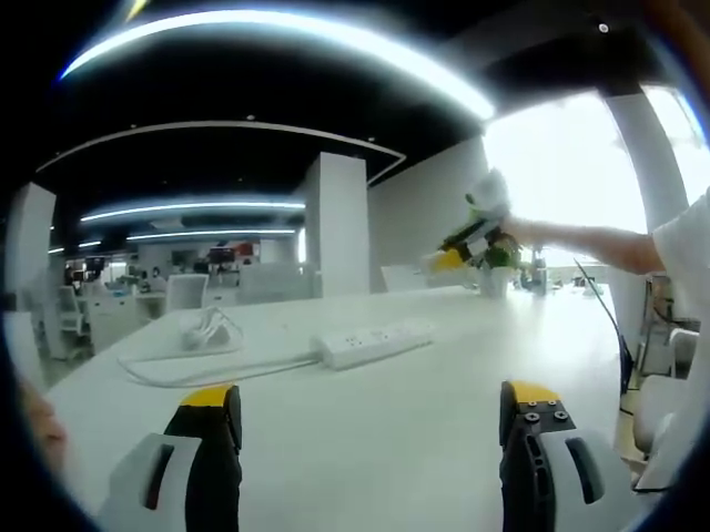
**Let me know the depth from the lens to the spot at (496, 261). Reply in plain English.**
I'd estimate 0.877 m.

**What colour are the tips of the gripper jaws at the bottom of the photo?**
Yellow.

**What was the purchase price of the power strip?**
The photo cannot show this.

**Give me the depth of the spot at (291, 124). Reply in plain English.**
That's 2.208 m.

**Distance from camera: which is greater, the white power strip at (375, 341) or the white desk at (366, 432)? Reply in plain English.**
The white power strip, it's more distant.

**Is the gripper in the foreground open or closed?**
It is open.

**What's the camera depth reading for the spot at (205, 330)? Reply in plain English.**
About 0.356 m.

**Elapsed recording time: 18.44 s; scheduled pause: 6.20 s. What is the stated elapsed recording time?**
The stated elapsed recording time is 18.44 s.

